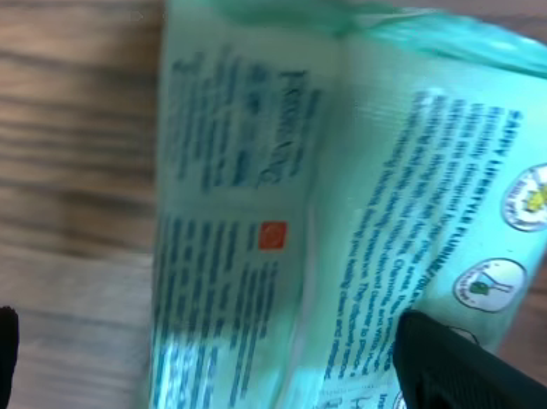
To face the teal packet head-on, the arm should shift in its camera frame up.
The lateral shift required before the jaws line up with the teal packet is 27mm right.
